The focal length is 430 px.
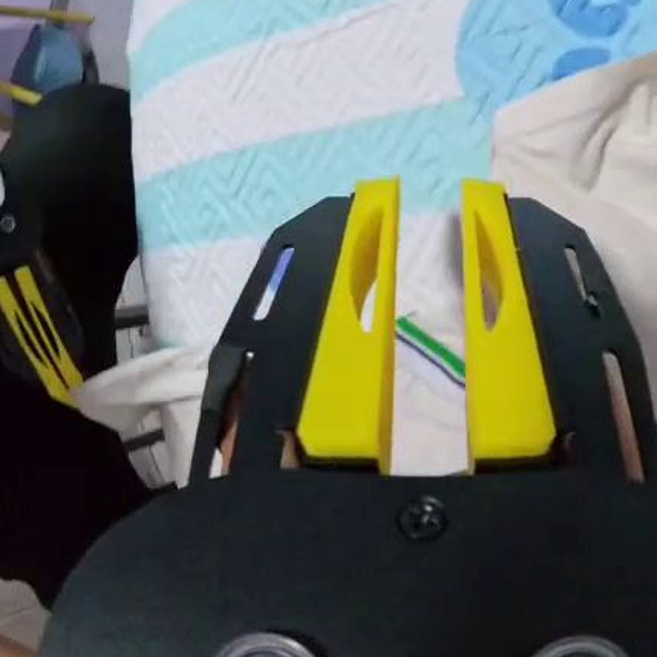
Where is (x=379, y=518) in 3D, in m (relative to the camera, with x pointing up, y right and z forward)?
(-0.025, 0.005, 0.055)

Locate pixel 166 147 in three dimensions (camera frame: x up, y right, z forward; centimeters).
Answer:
(13.3, -13.5, 31.7)

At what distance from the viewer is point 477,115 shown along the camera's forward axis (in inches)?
7.72

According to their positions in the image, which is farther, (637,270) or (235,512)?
(637,270)

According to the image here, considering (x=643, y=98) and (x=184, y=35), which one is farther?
(x=184, y=35)

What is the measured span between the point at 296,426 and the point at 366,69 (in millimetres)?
223

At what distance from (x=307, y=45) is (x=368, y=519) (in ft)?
0.888

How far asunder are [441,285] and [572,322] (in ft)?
0.508

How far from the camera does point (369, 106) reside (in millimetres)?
225

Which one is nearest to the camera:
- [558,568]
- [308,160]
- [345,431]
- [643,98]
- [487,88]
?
[558,568]

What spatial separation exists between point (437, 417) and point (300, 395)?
18.2 cm

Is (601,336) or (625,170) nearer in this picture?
(601,336)

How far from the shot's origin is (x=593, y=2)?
5.83 inches

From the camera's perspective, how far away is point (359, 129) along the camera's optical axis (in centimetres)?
23.1

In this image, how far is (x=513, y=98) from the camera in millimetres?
184

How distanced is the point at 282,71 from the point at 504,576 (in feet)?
0.933

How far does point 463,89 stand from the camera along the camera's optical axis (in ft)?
0.643

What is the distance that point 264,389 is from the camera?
0.252 ft

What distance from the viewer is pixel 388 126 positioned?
0.728 feet

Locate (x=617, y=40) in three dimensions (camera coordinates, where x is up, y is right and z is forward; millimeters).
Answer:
(138, 144, 148)

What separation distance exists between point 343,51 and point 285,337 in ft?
0.717

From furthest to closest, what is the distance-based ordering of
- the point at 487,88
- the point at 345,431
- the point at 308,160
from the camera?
the point at 308,160, the point at 487,88, the point at 345,431

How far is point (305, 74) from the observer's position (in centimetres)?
24.1
